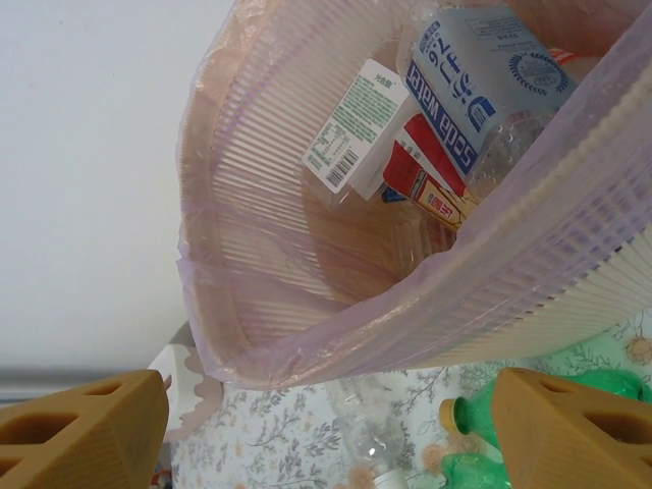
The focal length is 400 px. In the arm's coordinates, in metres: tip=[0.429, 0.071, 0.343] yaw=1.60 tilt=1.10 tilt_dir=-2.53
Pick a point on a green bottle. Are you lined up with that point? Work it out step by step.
Green bottle: at (465, 417)
Going straight down, the gripper lands at: (650, 395)
Gap right in the picture ≈ -0.134 m
Gap up in the picture ≈ -0.016 m
Picture right, in the arm's axes = (cos(yaw), sin(yaw)) = (cos(1.60), sin(1.60)) = (-0.029, 1.000)
Picture up, in the arm's axes = (-sin(yaw), cos(yaw)) = (-1.000, -0.029)
Move = gap right × picture right + gap up × picture up = -0.134 × (-0.029, 1.000) + (-0.016) × (-1.000, -0.029) = (0.020, -0.134) m
New position = tip + move = (0.429, 0.071) + (0.020, -0.134) = (0.449, -0.063) m
Distance to move = √(0.020² + (-0.134)²) = 0.135 m
Lined up (within 0.02 m)? 0.135 ≥ 0.02, so no
